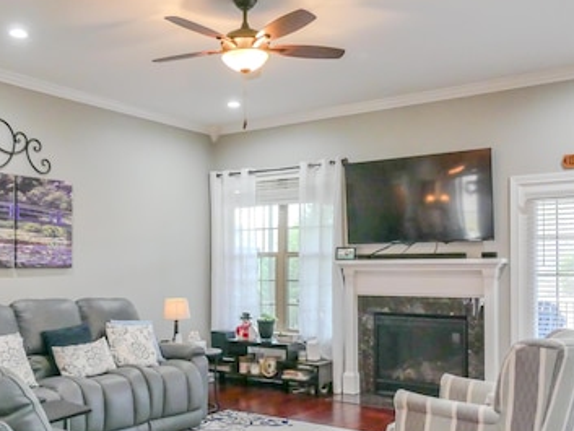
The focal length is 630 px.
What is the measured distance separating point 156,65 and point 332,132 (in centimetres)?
224

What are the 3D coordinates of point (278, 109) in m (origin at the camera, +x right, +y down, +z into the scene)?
(-0.10, -1.10, 6.80)

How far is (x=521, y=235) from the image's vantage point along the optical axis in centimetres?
581

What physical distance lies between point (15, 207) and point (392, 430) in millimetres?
3724

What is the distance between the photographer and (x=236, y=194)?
729cm

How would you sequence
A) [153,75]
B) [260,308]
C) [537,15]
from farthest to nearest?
[260,308] > [153,75] > [537,15]

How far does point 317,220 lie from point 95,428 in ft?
11.1

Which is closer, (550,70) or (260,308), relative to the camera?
(550,70)

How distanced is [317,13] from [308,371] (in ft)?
11.7

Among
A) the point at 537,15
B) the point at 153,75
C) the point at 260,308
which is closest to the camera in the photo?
the point at 537,15

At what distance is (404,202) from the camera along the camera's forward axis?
6252mm

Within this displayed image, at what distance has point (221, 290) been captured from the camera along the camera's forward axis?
23.5 feet

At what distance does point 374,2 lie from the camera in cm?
415

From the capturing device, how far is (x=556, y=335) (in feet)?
10.6

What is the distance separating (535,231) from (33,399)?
5031 millimetres

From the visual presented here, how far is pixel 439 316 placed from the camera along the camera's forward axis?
6.03 metres

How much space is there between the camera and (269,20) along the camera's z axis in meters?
4.43

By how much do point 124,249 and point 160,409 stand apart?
7.12ft

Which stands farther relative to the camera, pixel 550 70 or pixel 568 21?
pixel 550 70

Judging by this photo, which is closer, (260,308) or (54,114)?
(54,114)

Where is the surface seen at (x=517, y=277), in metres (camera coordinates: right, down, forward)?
(2.02, 0.56, 5.77)

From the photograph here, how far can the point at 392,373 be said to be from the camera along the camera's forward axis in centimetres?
627

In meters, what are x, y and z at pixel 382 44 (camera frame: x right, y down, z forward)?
(0.70, -1.26, 4.92)
